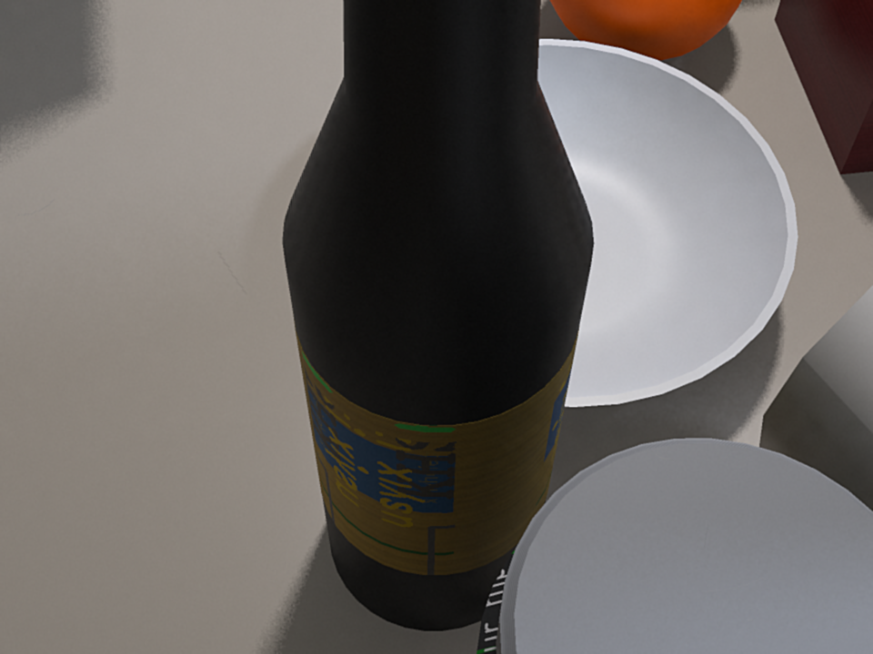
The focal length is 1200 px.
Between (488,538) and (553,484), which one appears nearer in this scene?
(488,538)

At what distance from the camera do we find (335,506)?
291mm

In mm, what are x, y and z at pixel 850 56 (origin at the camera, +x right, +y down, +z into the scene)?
(140, -91, 404)

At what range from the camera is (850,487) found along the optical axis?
242mm

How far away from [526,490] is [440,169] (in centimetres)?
10.7

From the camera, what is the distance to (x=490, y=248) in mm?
202

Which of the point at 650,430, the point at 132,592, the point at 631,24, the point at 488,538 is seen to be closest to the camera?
the point at 488,538

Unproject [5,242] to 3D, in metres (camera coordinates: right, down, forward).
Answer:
(-0.145, -0.029, 0.403)

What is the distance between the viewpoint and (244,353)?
37.9 cm

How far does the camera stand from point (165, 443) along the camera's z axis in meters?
0.36

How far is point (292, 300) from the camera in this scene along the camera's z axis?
23.3 centimetres

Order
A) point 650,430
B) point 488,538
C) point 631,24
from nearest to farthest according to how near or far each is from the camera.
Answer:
point 488,538
point 650,430
point 631,24

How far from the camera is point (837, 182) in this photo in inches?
16.56

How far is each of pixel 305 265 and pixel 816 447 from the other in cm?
11.2

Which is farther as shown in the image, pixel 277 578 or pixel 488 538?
pixel 277 578

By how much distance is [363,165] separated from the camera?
196 mm

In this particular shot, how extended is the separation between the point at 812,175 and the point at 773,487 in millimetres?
262

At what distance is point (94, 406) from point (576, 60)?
0.653 ft

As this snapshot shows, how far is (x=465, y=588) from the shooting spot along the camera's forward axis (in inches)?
12.01

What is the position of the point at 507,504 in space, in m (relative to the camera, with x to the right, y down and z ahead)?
(0.016, 0.041, 0.273)

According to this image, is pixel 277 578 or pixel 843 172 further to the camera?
pixel 843 172

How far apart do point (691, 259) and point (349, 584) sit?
0.511 feet

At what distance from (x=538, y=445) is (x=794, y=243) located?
14.6 cm
